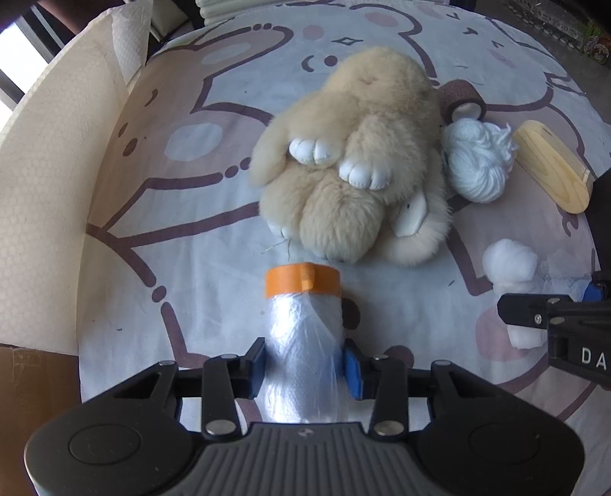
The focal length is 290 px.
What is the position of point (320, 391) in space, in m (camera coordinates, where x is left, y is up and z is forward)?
(-0.007, -0.052, 0.123)

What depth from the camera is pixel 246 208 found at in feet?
0.677

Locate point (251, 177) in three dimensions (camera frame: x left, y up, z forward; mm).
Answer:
(35, 66, 175)

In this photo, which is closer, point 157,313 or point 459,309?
point 459,309

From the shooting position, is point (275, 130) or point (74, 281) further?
point (74, 281)

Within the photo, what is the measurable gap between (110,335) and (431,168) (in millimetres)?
278

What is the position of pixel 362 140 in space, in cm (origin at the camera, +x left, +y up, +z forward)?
(-3.0, 7.1, 13.3)

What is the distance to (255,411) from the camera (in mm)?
167

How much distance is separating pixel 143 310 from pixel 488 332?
25.8cm

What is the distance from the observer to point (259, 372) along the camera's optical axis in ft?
0.391

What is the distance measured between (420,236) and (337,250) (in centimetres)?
5.1

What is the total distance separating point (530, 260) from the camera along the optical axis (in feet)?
0.427

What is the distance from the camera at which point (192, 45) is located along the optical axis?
29.0 centimetres

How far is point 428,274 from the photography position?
0.177 meters

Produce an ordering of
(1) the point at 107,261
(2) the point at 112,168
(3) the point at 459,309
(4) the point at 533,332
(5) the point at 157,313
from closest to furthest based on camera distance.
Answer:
(4) the point at 533,332 → (3) the point at 459,309 → (5) the point at 157,313 → (1) the point at 107,261 → (2) the point at 112,168

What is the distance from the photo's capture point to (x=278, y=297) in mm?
140

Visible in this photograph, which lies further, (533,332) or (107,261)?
(107,261)

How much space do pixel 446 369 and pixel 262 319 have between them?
12.4cm

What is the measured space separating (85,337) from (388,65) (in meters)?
0.328

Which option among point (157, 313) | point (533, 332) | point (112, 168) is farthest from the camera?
point (112, 168)

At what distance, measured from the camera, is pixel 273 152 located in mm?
157

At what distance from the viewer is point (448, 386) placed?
77 mm

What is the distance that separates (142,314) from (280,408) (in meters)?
0.146
